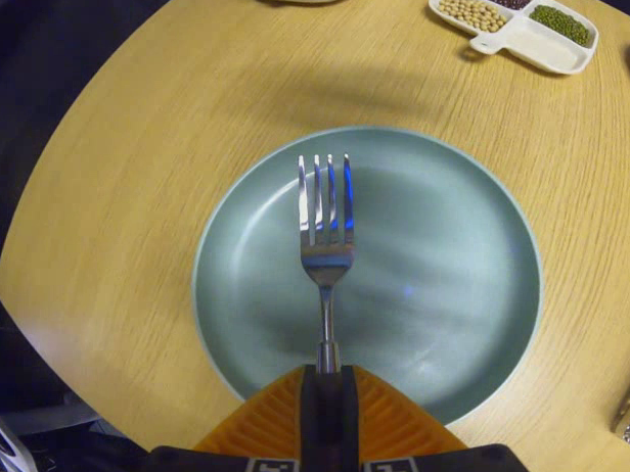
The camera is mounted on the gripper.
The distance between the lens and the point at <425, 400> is 0.165 m.
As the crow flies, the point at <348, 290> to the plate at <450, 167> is 0.105 m.
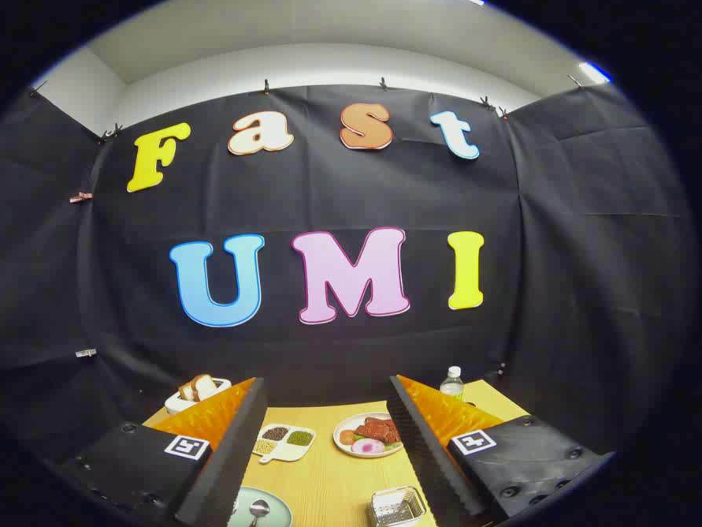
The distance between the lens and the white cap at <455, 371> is 0.534 m.
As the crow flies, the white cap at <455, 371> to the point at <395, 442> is 0.242 m.
